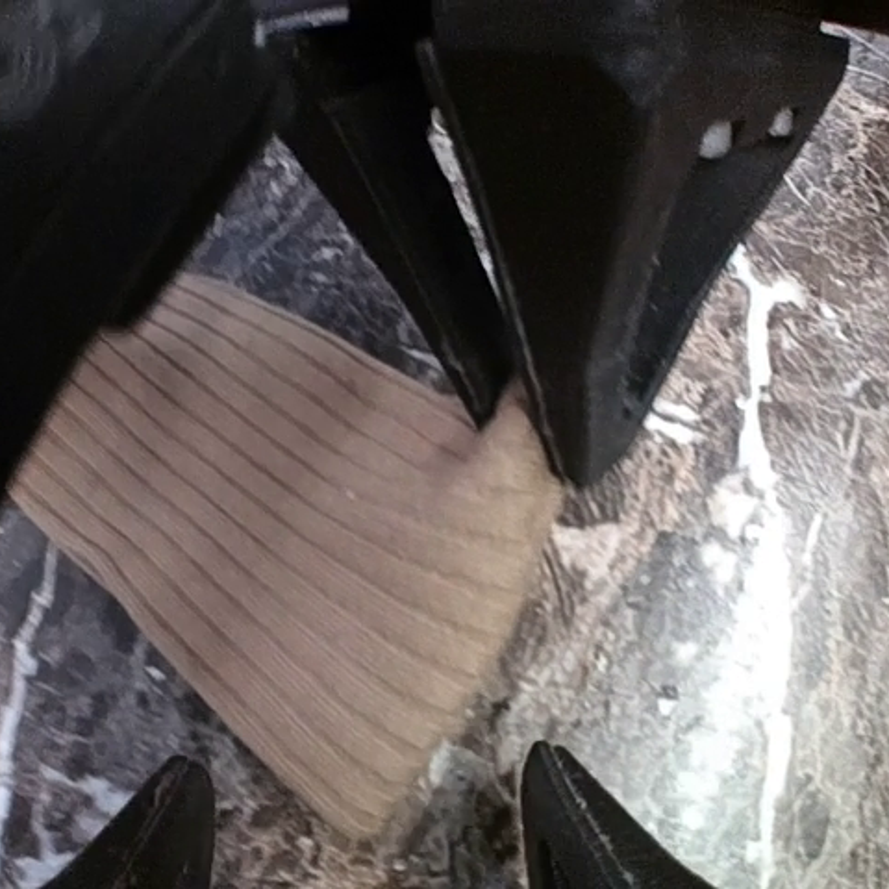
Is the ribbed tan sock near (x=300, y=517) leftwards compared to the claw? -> yes
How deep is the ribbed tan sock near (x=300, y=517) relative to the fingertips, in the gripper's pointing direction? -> Roughly 0.047 meters ahead of the tips.
